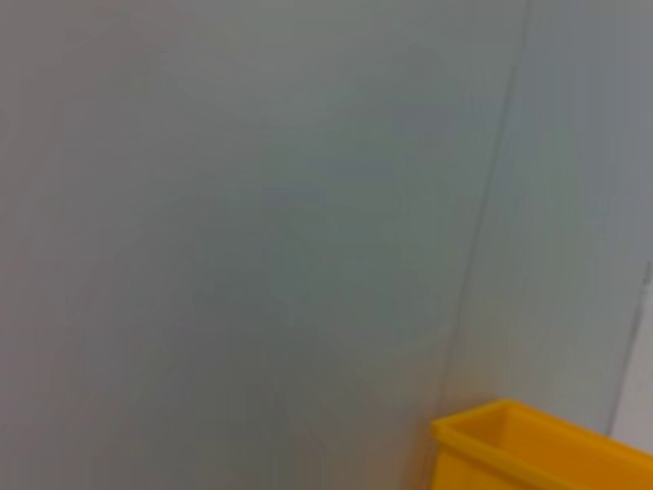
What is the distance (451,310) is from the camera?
487 millimetres

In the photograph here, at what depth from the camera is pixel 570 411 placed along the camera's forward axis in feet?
2.28

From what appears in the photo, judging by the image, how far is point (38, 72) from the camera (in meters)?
0.25

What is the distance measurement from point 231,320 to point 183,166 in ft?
0.29

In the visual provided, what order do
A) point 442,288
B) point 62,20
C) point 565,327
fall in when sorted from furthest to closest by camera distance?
point 565,327 → point 442,288 → point 62,20

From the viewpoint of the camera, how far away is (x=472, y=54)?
1.439ft

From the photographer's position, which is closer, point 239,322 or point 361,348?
point 239,322

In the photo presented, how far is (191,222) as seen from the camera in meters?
0.31

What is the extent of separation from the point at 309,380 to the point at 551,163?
1.007 feet

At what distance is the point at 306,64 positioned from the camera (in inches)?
13.30

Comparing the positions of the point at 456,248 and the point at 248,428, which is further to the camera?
the point at 456,248

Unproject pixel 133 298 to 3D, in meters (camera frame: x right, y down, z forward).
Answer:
(-0.088, 0.024, 0.296)

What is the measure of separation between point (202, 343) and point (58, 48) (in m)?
0.16

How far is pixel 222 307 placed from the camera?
1.093ft

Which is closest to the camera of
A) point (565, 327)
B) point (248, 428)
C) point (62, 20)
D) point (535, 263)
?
point (62, 20)

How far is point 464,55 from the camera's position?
43.2 centimetres

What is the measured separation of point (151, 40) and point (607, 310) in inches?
24.11

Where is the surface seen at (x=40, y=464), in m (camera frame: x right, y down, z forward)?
(-0.125, 0.098, 0.282)

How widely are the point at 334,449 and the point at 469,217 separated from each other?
0.654ft

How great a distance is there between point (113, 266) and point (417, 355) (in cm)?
25.7

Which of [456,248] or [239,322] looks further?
[456,248]

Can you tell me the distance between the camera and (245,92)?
315mm

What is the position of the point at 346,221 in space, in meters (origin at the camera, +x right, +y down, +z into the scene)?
(0.017, -0.016, 0.385)
